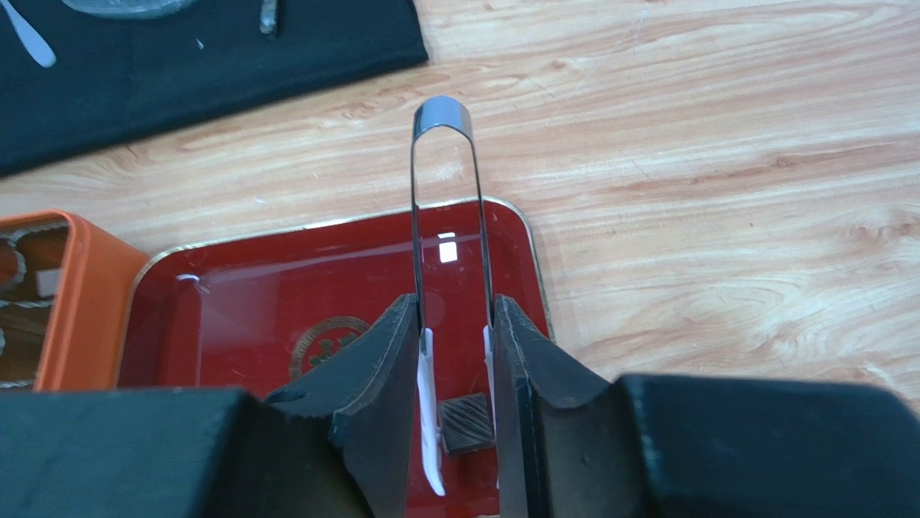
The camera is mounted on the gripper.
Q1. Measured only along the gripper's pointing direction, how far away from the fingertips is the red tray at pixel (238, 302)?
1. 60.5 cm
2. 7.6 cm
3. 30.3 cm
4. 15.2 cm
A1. 2

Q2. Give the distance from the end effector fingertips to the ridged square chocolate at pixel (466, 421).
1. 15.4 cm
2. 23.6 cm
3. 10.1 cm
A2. 3

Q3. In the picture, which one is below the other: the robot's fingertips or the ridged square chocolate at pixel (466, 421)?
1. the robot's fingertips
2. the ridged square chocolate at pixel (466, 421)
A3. 2

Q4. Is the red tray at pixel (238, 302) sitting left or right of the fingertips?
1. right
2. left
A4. 2

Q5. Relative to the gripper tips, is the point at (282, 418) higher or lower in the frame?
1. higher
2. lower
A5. 2

